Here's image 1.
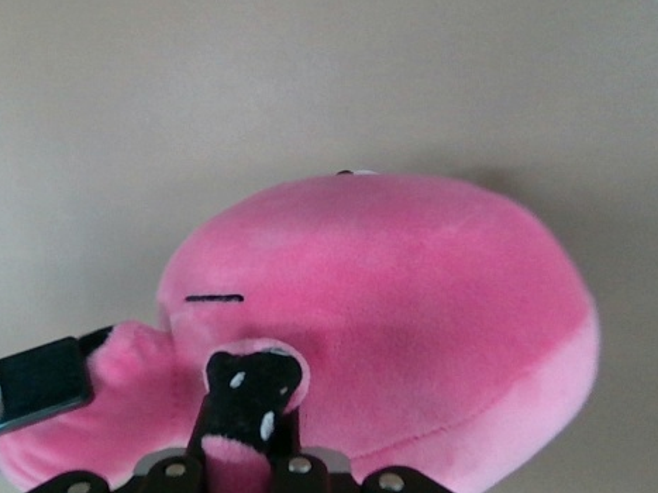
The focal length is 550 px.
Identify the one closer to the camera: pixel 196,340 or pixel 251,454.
pixel 251,454
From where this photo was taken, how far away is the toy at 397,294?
20 cm
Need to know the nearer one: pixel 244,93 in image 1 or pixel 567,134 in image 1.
pixel 567,134 in image 1
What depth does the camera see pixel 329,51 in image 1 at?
52 cm
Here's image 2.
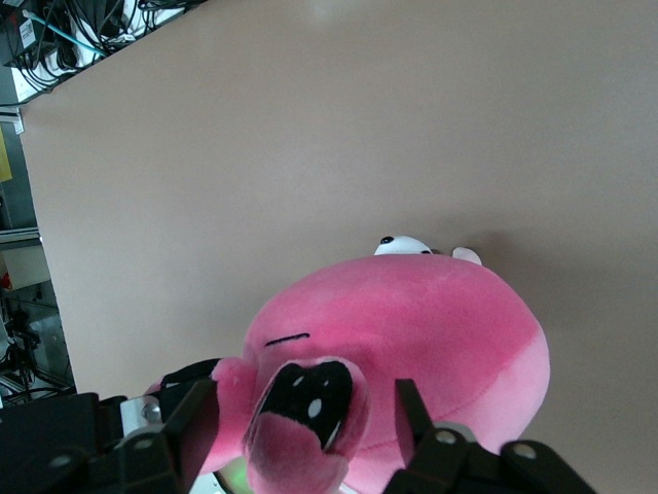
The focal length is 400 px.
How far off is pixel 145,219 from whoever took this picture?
90 cm
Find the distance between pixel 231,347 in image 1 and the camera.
16 cm
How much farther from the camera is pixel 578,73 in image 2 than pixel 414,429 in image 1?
23 cm
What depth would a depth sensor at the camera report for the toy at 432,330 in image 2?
18 cm
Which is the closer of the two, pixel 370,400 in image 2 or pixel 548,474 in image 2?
pixel 548,474 in image 2
